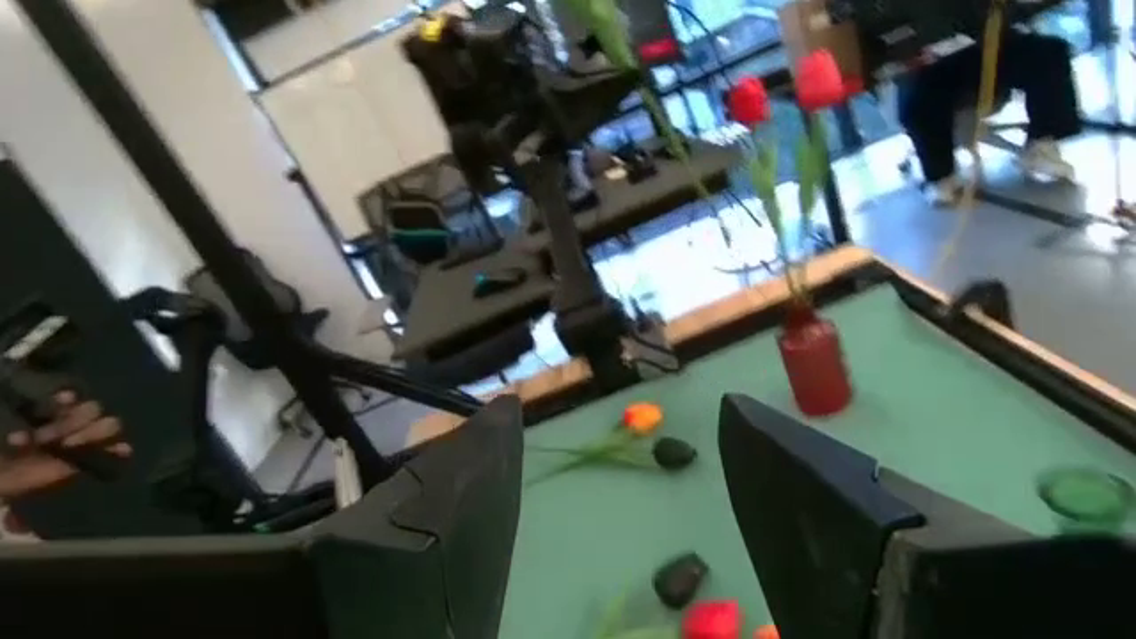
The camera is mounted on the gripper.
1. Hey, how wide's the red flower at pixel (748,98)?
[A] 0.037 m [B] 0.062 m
[A] 0.037 m
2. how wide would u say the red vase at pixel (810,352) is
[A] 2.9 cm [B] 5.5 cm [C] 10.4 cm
[B] 5.5 cm
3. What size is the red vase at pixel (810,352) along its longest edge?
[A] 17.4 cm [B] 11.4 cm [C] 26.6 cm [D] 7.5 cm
[B] 11.4 cm
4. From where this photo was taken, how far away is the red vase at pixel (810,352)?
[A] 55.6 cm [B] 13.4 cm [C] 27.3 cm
[A] 55.6 cm
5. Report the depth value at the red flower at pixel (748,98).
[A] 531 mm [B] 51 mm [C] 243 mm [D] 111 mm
[A] 531 mm
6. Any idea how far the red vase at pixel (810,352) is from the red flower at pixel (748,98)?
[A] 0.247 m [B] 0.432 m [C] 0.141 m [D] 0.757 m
[A] 0.247 m
